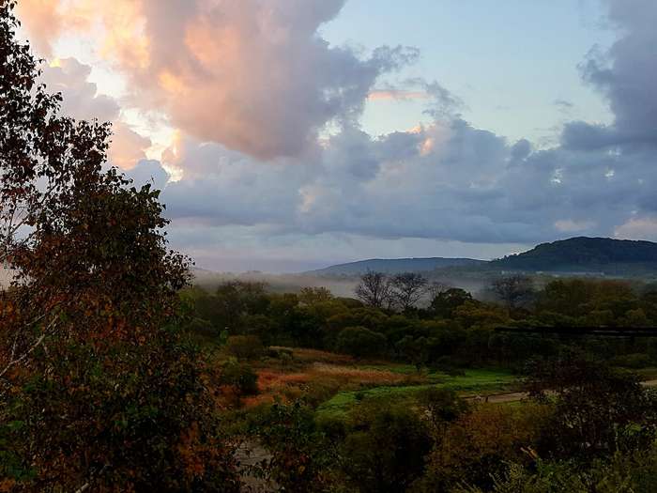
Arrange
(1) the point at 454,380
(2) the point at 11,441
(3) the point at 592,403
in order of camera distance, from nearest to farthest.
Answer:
(2) the point at 11,441 → (3) the point at 592,403 → (1) the point at 454,380

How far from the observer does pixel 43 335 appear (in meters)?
11.4

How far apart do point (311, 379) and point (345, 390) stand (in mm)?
4415

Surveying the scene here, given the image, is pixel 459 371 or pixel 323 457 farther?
pixel 459 371

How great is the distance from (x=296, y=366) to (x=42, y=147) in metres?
60.3

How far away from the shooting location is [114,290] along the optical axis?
12812 mm

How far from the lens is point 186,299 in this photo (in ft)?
42.0

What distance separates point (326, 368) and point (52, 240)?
203 ft

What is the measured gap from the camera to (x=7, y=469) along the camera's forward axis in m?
7.82

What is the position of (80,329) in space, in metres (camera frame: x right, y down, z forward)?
(-5.33, 1.77, 12.09)

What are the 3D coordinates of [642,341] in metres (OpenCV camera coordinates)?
(42.36, 12.79, 76.06)

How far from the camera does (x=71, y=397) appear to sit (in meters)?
10.5

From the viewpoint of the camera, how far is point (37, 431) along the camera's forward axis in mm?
10367

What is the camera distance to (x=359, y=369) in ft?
239

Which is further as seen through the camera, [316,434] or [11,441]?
[316,434]

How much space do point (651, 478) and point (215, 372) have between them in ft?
49.5

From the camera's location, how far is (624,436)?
1041 inches

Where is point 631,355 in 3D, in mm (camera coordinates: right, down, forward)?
(36746, 13217, 68438)

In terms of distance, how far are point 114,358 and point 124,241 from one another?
313 centimetres

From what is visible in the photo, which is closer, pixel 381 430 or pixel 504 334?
pixel 381 430

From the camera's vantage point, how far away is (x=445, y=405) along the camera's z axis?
31.9 meters

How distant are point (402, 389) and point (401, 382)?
5284 mm

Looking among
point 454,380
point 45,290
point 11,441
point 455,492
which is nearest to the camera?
point 11,441
